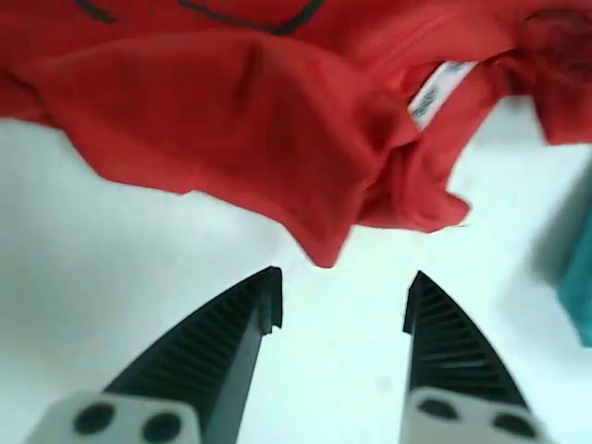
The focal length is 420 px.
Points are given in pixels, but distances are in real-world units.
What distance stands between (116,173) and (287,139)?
0.235 feet

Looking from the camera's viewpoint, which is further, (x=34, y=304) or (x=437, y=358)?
(x=34, y=304)

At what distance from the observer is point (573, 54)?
13.5 centimetres

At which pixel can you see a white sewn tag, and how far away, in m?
(435, 92), 0.154 m

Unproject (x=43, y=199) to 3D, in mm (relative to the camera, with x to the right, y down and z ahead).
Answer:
(-109, -10, 175)

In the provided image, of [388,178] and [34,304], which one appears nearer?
[388,178]

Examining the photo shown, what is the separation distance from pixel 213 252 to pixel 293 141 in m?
0.07

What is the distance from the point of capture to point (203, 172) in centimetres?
16.4

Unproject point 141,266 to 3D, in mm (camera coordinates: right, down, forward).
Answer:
(-72, 20, 185)

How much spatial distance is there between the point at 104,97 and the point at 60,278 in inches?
3.40

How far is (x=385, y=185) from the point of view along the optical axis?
0.14m

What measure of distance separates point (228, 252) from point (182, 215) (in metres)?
0.03

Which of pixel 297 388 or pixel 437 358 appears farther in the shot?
pixel 297 388

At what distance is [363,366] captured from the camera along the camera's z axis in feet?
0.65

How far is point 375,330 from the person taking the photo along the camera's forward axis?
192 mm

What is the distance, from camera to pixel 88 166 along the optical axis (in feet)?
0.56

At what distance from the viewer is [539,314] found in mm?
187

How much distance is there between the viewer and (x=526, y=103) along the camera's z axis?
0.16m
